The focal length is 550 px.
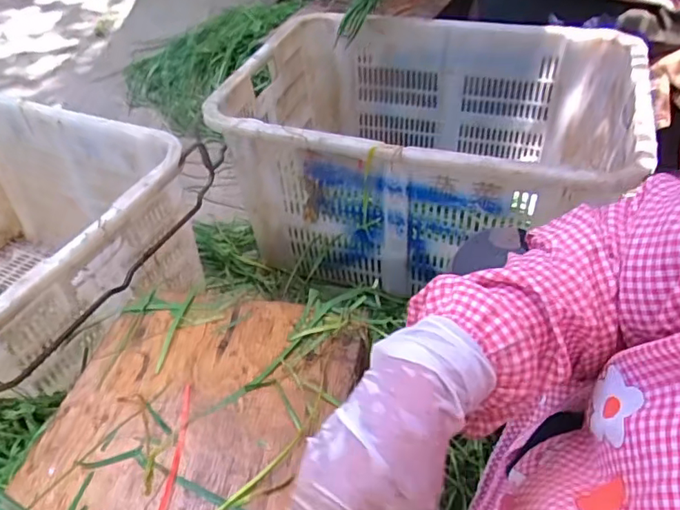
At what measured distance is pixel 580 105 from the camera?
3.377 feet

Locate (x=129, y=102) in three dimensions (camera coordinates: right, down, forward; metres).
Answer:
(-0.605, -0.437, 1.595)

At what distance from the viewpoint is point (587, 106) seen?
1028 millimetres

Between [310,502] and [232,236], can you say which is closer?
[310,502]

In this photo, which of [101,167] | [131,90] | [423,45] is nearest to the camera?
[101,167]

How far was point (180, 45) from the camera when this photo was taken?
1712 millimetres

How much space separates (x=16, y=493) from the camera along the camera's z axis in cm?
49.1

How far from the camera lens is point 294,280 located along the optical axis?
1.06 meters

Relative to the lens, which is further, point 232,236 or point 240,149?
point 232,236

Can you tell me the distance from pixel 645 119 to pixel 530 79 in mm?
311

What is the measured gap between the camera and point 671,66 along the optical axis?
1052mm

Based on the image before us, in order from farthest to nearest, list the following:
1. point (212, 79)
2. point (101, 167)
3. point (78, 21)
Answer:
point (78, 21) > point (212, 79) > point (101, 167)

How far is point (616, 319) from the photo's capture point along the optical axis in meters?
0.33

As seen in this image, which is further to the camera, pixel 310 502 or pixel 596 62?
pixel 596 62

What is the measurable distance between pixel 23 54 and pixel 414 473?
2060 mm

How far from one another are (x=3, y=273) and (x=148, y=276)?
491 millimetres

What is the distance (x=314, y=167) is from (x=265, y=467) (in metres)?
0.48

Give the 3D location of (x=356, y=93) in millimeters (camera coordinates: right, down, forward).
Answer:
(36, -345, 1184)

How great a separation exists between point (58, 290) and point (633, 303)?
0.64 metres

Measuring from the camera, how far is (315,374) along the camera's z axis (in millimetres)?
560

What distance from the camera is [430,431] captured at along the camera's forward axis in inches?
10.19

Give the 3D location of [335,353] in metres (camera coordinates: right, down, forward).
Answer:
(-0.005, 0.107, 0.581)

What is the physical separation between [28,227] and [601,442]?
1207 mm
